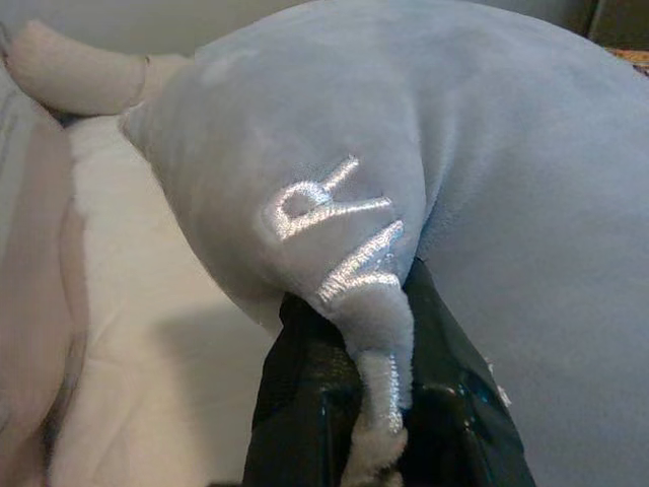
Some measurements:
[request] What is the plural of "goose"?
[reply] The plural of "goose" is "geese".
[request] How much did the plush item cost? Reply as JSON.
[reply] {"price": null, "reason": "can't tell from the photo"}
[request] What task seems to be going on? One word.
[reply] Grasping
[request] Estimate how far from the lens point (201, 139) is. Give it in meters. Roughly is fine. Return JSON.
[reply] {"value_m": 0.12}
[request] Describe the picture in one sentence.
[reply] A black gripper pinches part of a soft grey-blue plush item with shiny silver embroidered letters, with pale cushion-like fabric beside it.
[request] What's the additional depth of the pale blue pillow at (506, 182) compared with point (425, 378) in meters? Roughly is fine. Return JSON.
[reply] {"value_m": 0.05}
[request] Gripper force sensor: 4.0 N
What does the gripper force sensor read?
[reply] The gripper force sensor reads 4.0 N.
